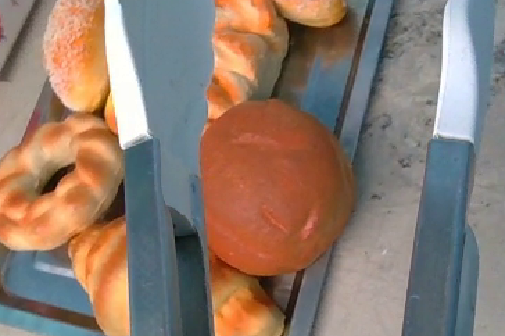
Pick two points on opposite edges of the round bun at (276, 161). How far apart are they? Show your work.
Physical span ~ 9.0 cm
Opposite edges: (271, 100), (286, 272)
Span in pixels = sqrt((286 - 271)**2 + (272 - 100)**2) = 173 px
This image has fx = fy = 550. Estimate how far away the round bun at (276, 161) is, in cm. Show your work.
Distance from the camera = focal length * physical span / span in pixels = 550 * 9.0 / 173 = 28.6 cm
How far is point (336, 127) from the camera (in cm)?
33.6
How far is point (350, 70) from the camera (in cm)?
34.9
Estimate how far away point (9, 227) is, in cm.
35.1
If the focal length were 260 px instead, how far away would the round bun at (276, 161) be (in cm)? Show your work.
Distance from the camera = focal length * physical span / span in pixels = 260 * 9.0 / 173 = 13.5 cm
